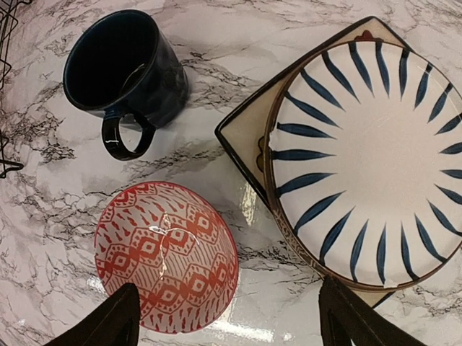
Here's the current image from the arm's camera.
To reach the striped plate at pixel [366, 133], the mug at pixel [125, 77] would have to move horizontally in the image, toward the right.
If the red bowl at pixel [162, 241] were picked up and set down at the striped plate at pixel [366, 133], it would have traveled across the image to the right.
